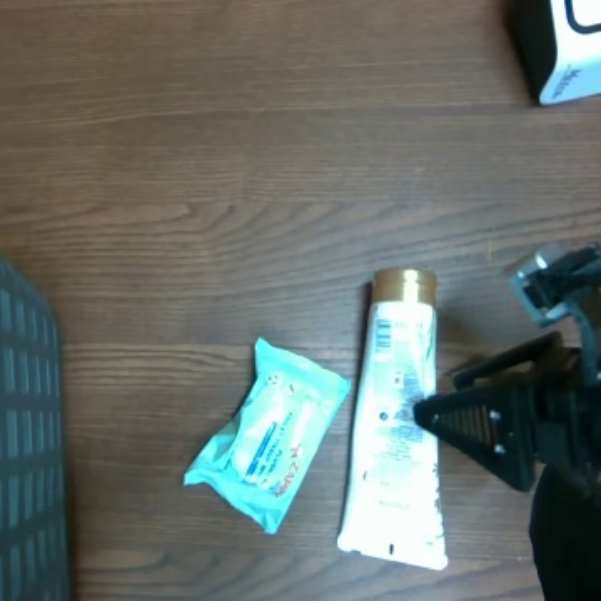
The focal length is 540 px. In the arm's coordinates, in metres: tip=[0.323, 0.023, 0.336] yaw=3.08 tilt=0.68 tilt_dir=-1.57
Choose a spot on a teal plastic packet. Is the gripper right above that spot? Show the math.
Teal plastic packet: at (252, 461)
Spot straight below the gripper: (254, 442)
Offset right in the image ≈ -0.002 m
Offset up in the image ≈ -0.014 m
Image right, in the arm's axes = (cos(yaw), sin(yaw)) = (cos(3.08), sin(3.08)) = (-0.998, 0.062)
Image up, in the arm's axes = (-sin(yaw), cos(yaw)) = (-0.062, -0.998)
Move = offset right × image right + offset up × image up = -0.002 × (-0.998, 0.062) + (-0.014) × (-0.062, -0.998) = (0.003, 0.014) m
New position = tip + move = (0.323, 0.023) + (0.003, 0.014) = (0.326, 0.037) m
Distance to move = √(0.003² + 0.014²) = 0.014 m
Lined up (within 0.02 m)? 0.014 < 0.02, so yes
